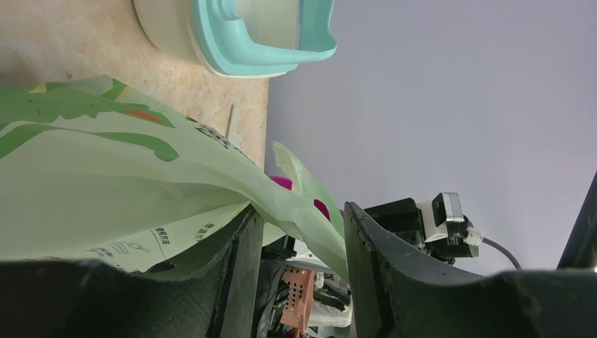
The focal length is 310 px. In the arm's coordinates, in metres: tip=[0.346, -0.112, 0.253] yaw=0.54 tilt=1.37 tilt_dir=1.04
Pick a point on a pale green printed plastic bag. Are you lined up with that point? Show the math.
Pale green printed plastic bag: pixel (127, 181)
Where the gripper would land if lowered straight down: (209, 197)
Offset right in the image ≈ -0.005 m
Offset up in the image ≈ 0.007 m
Image right, in the arm's axes = (cos(yaw), sin(yaw)) = (cos(0.54), sin(0.54)) = (0.858, 0.514)
Image up, in the arm's axes = (-sin(yaw), cos(yaw)) = (-0.514, 0.858)
Move = offset right × image right + offset up × image up = -0.005 × (0.858, 0.514) + 0.007 × (-0.514, 0.858) = (-0.008, 0.003) m
Goal = tip + move = (0.346, -0.112) + (-0.008, 0.003) = (0.338, -0.109) m
Distance to move = √((-0.008)² + 0.003²) = 0.009 m
Lined up (within 0.02 m)? 0.009 < 0.02, so yes
